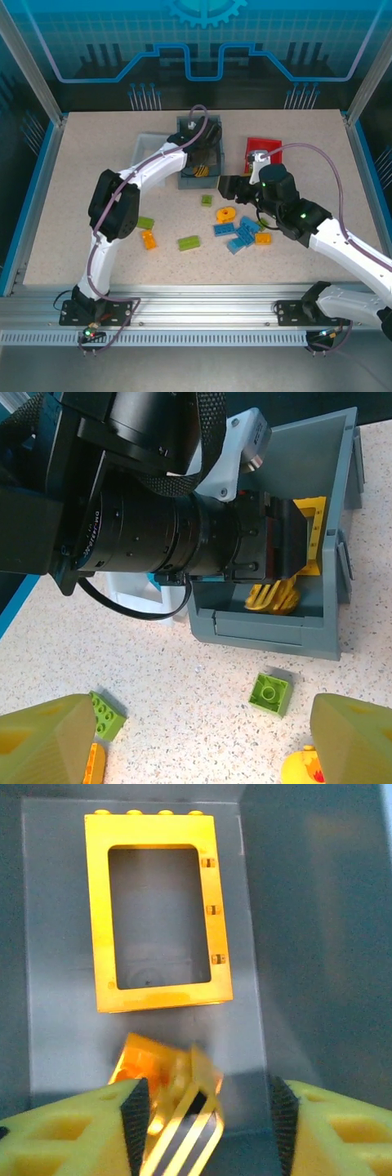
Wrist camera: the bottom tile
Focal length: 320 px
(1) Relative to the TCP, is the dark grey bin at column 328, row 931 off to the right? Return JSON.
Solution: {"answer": true}
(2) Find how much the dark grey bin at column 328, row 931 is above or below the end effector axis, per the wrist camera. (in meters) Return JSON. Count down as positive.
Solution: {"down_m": -0.036}
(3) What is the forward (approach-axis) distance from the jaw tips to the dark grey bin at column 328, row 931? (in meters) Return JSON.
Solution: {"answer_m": 0.044}
